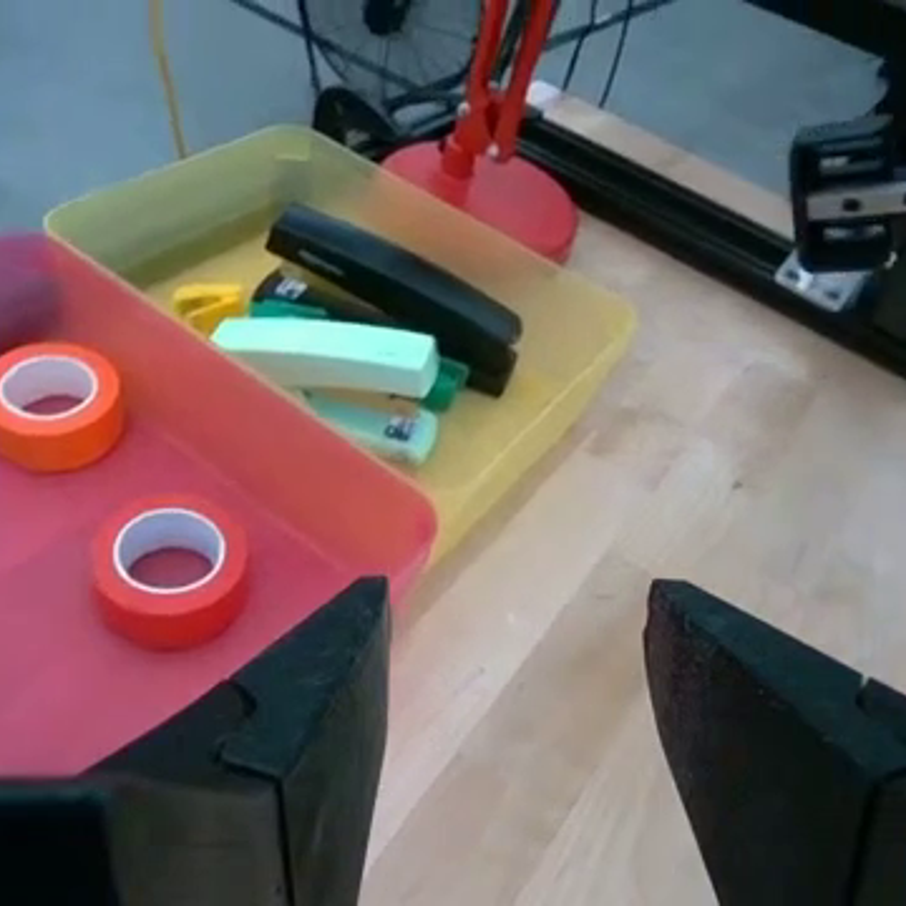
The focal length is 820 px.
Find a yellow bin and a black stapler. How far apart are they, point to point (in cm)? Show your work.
Yellow bin: at (570, 406), depth: about 41.0 cm
Black stapler: at (393, 283), depth: about 43.6 cm
Difference across the image: about 11.3 cm
Depth difference = 43.6 - 41.0 = 2.6 cm
Total distance = sqrt(difference across the image^2 + depth difference^2) = sqrt(11.3^2 + 2.6^2) = 11.6 cm
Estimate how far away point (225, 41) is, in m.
2.94
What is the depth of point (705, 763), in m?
0.09
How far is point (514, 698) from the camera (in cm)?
34.0
